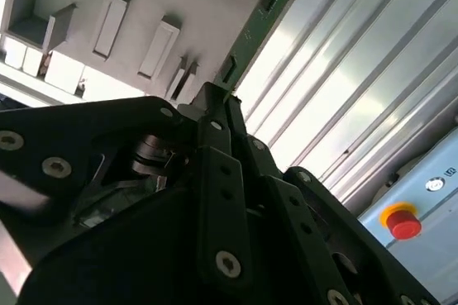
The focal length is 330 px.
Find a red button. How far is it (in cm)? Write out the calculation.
Pixel: (403, 225)
Opposite edges: (396, 210), (410, 237)
Span in the image = √((410 − 396)² + (237 − 210)²) = 30 px
Physical span ≈ 2.9 cm
Distance = focal length × physical span / span in the image = 330 × 2.9 / 30 = 31.9 cm
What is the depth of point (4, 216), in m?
0.067
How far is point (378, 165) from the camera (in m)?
0.358
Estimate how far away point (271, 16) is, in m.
0.151
